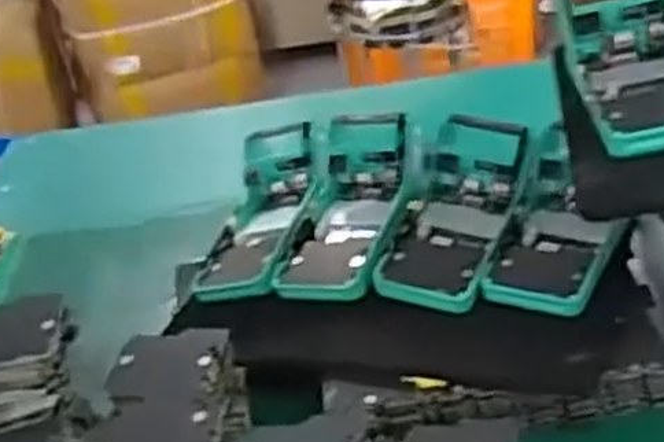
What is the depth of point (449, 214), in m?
0.703
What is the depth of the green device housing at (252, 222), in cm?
79.1
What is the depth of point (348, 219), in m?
0.726
